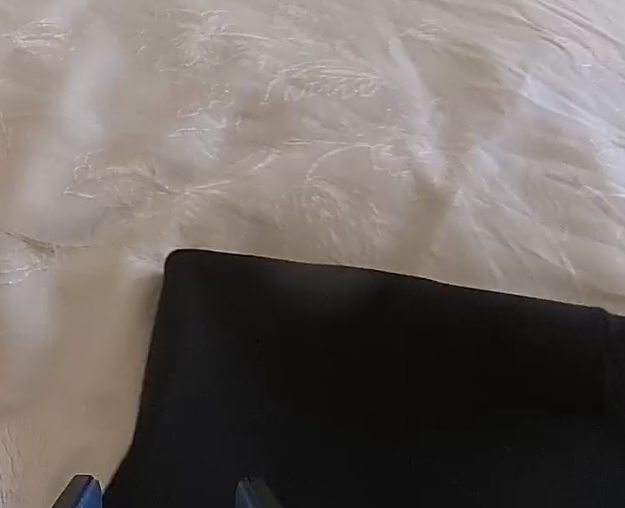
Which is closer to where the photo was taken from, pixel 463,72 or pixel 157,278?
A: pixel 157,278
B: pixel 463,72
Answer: A
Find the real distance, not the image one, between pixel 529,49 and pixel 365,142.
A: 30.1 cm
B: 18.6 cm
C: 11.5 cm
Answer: B
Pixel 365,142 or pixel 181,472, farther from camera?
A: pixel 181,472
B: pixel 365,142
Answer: B
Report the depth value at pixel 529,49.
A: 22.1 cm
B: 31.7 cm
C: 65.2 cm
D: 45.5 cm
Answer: D
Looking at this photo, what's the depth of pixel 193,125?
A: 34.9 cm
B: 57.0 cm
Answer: A
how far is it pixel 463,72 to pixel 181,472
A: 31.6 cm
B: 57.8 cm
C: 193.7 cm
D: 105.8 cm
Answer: A
